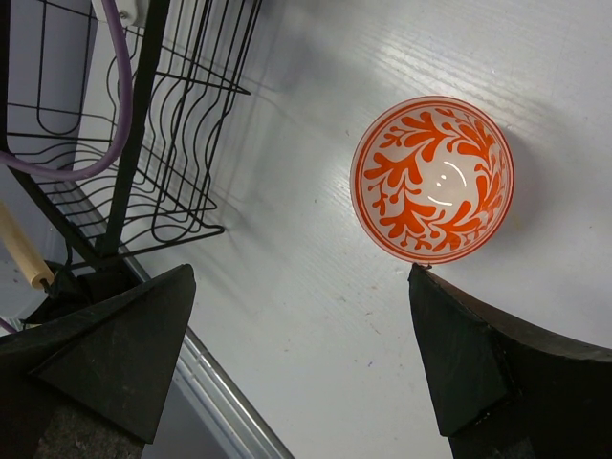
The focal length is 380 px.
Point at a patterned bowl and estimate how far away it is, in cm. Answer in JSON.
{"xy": [432, 171], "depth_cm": 29.8}
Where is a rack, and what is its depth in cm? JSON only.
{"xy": [177, 53], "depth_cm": 47.3}
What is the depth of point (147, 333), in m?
0.108
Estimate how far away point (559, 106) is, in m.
0.255
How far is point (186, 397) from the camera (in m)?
0.565
